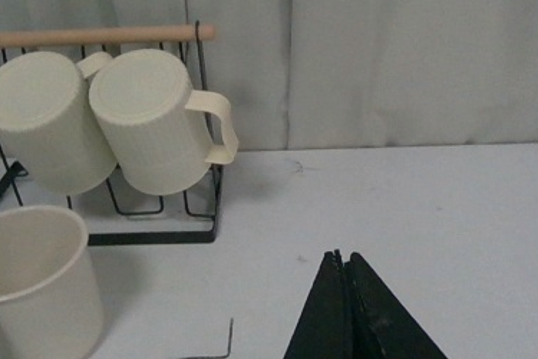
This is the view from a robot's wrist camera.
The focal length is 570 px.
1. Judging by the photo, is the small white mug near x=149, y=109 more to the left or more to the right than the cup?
right
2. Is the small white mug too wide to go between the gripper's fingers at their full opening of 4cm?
yes
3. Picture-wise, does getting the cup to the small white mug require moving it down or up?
up
